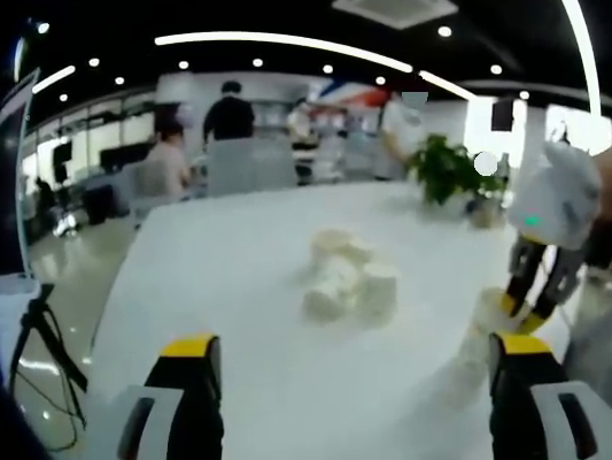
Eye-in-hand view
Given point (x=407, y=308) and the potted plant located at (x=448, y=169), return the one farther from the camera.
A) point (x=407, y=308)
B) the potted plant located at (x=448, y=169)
B

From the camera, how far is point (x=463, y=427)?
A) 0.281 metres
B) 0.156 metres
B

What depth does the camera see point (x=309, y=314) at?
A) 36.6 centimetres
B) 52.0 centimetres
A

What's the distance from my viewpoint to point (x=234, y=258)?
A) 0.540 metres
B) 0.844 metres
A

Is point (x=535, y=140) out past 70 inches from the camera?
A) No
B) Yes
B

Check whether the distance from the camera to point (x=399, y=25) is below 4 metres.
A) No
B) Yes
B

